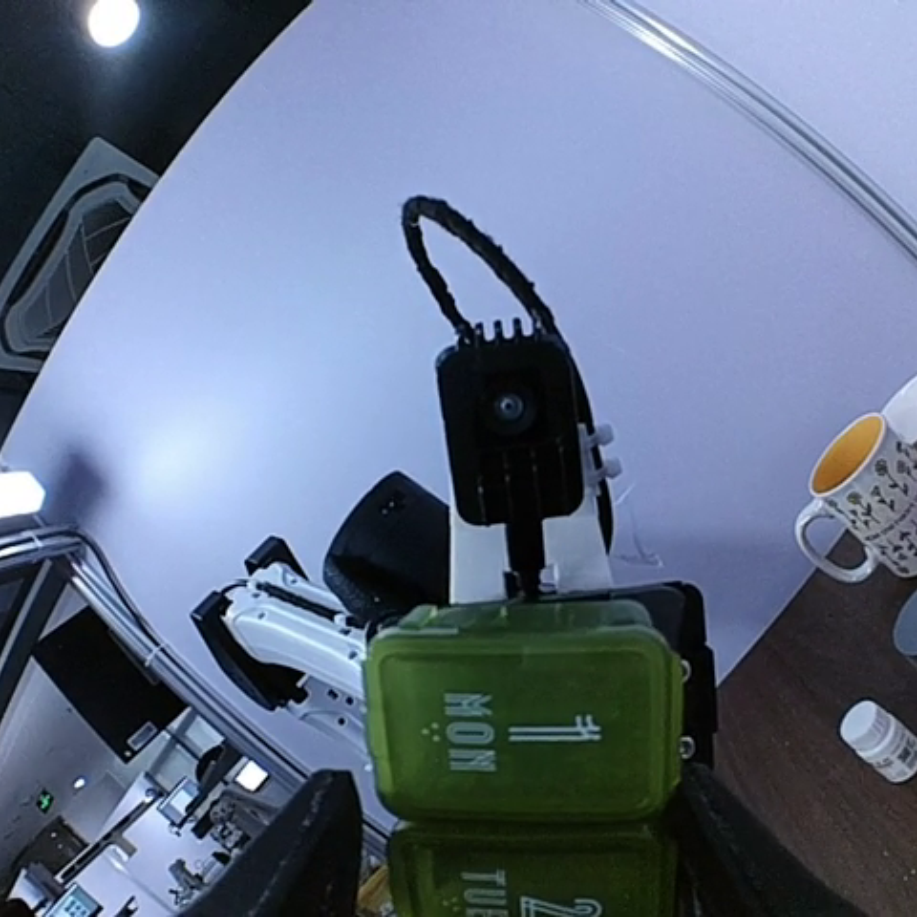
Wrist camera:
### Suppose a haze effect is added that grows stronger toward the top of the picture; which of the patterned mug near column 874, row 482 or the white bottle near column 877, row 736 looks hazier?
the patterned mug

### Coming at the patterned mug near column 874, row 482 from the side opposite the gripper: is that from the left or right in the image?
right

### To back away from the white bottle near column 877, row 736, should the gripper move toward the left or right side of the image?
left

